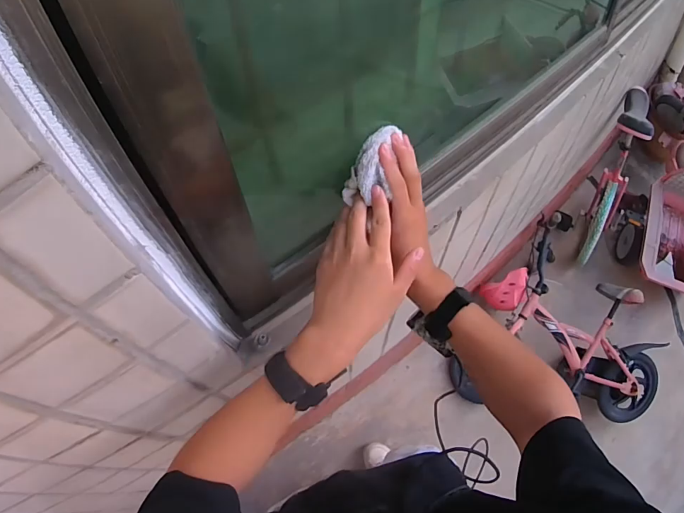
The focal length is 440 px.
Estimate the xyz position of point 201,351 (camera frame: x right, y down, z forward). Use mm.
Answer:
(-140, 100, 420)

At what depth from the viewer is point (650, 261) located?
4.807 feet

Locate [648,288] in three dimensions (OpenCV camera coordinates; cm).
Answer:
(151.7, 21.6, 175.6)

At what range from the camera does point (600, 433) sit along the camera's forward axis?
1.382 m

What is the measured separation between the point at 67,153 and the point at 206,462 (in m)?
0.295

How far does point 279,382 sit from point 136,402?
16.6cm

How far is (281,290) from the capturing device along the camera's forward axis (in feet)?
1.813

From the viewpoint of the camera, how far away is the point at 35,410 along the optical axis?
0.290 meters

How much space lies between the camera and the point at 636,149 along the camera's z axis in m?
2.013

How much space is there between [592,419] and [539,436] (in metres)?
1.369

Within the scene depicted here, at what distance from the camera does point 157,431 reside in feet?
1.733

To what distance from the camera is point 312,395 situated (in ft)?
1.275

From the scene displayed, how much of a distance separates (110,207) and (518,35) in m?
2.150

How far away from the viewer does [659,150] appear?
5.906 ft

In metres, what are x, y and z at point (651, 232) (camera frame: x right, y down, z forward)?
(1.307, -0.045, 1.490)

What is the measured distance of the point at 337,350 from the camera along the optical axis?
1.288ft
